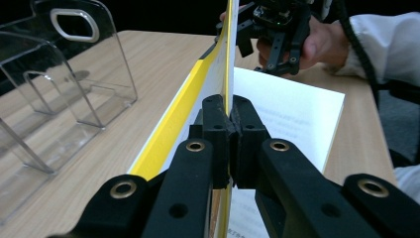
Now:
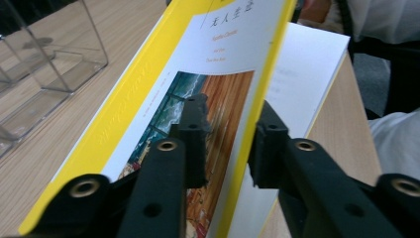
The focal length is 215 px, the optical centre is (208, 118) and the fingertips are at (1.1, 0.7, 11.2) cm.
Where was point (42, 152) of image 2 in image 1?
[73, 186]
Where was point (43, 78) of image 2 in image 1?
[78, 112]
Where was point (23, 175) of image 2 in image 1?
[55, 208]
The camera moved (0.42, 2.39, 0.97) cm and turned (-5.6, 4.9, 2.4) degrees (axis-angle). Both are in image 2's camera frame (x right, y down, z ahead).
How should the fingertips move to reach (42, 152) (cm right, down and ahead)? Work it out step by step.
Match in image 1: (73, 186)
Lens distortion: small
Without the rotation = (73, 186) rotated by (5.6, -4.9, -2.4) degrees = (53, 173)
Disparity in y = 173 - 152 = 21 px
Pixels from centre = 173 - 118 = 55 px
Depth = (focal length · move down - pixels from centre · move ahead) / disparity = (215 · 2.39 - 55 · 0.97) / 21 = (513.85 - 53.35) / 21 = 460.5 / 21 = 21.9 cm
Right of the camera ≈ -17.2 cm
Down from the camera ≈ 3.5 cm
From the fingertips = (right, down, depth) - fingertips = (-17.2, 3.5, 21.9) - (1.1, 0.7, 11.2) = (-18.3, 2.8, 10.7) cm
Between the fingers? no
